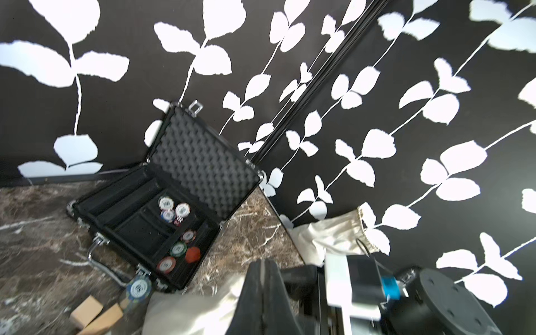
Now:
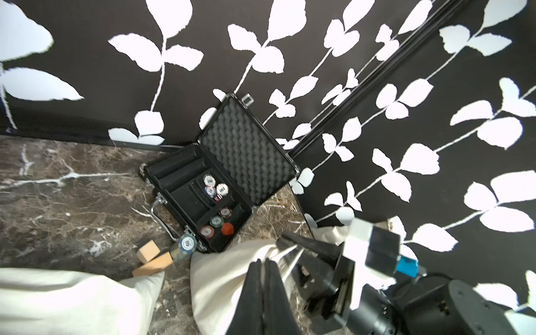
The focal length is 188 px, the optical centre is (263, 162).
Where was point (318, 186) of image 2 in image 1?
[289, 185]
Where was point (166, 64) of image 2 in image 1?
[80, 76]
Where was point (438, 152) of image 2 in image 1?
[393, 135]
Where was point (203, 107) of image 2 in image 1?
[145, 121]
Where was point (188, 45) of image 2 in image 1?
[106, 51]
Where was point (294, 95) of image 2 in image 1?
[249, 96]
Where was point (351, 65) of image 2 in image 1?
[302, 59]
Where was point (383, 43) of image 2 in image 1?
[329, 35]
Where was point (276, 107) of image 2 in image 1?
[232, 111]
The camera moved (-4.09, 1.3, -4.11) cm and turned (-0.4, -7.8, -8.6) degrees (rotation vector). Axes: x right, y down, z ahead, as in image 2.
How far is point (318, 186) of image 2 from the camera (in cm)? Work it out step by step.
Match in image 1: (289, 185)
Lens distortion: small
Without the rotation = (289, 185) rotated by (0.4, 7.8, 8.6) degrees = (312, 190)
Shift in x = 312 - 318 = -6 px, too small to triangulate
Depth by eye ≈ 90.2 cm
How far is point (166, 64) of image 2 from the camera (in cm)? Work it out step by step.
Match in image 1: (80, 76)
Lens distortion: small, but non-square pixels can throw off triangulation
Depth by eye ≈ 42.7 cm
